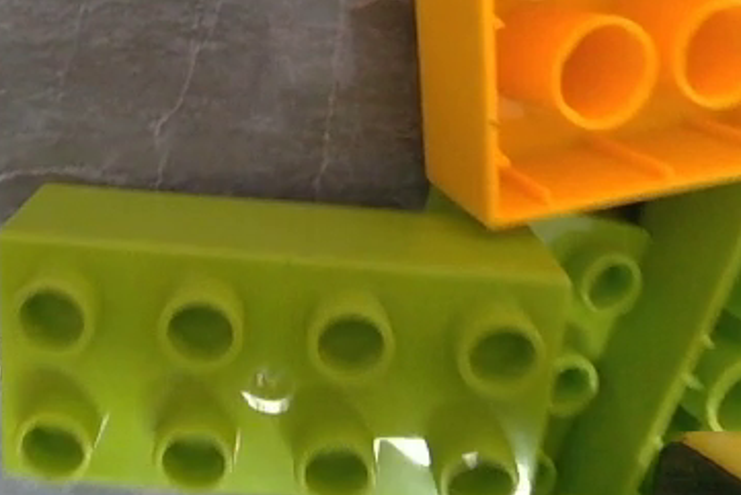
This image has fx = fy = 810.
Say whether the arm needs to shift left or right to align with the upturned orange brick at (645, 64).
Right
Relative to the gripper, where exactly is the long green brick at (286, 364): left/right, above/below, ahead/behind?
Right 0.2 cm, up 1.3 cm, forward 0.2 cm
Report the distance the upturned orange brick at (645, 64) lies ahead of the fingertips along the gripper's heading.
2.0 cm
